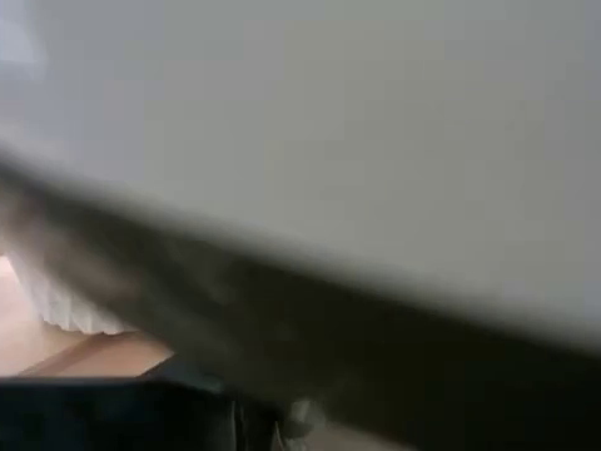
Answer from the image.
greater camera distance (point (251,431), point (73,356)):
point (73,356)
greater camera distance (point (148,390), point (15,327)):
point (15,327)
greater camera distance (point (6,328), point (34,383)):
point (6,328)
point (251,431) ↔ point (34,383) distance:
3.4 cm
point (209,392) depth from viewpoint:
4.8 cm
distance from point (6,328) to point (209,392):
22.8 cm
distance from point (73,356) to point (15,327):
4.4 cm
